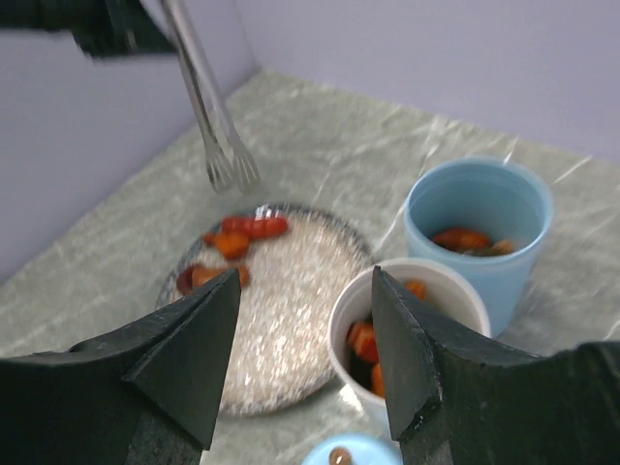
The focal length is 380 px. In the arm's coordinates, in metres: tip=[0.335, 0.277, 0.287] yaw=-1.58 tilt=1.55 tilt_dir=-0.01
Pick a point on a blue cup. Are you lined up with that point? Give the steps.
Blue cup: pixel (489, 196)
Where the gripper would land if lowered straight down: (357, 378)
Error right in the picture: about 0.127 m
Error up in the picture: about 0.163 m
Picture right, in the arm's axes = (cos(yaw), sin(yaw)) = (cos(-1.58), sin(-1.58)) = (-0.009, -1.000)
Picture up, in the arm's axes = (-sin(yaw), cos(yaw)) = (1.000, -0.009)
Move = error right * picture right + error up * picture up = 0.127 * (-0.009, -1.000) + 0.163 * (1.000, -0.009) = (0.162, -0.128) m
Goal = tip + move = (0.335, 0.277) + (0.162, -0.128) = (0.497, 0.149) m
Length of the move = sqrt(0.162^2 + (-0.128)^2) = 0.206 m
Lined up (within 0.02 m)? 0.206 >= 0.02, so no
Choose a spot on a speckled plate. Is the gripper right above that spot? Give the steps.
Speckled plate: pixel (300, 270)
Where the gripper would land if lowered straight down: (357, 378)
Error right in the picture: about -0.084 m
Error up in the picture: about 0.179 m
Picture right, in the arm's axes = (cos(yaw), sin(yaw)) = (cos(-1.58), sin(-1.58)) = (-0.009, -1.000)
Picture up, in the arm's axes = (-sin(yaw), cos(yaw)) = (1.000, -0.009)
Move = error right * picture right + error up * picture up = -0.084 * (-0.009, -1.000) + 0.179 * (1.000, -0.009) = (0.180, 0.082) m
Goal = tip + move = (0.335, 0.277) + (0.180, 0.082) = (0.515, 0.359) m
Length of the move = sqrt(0.180^2 + 0.082^2) = 0.198 m
Lined up (within 0.02 m)? 0.198 >= 0.02, so no
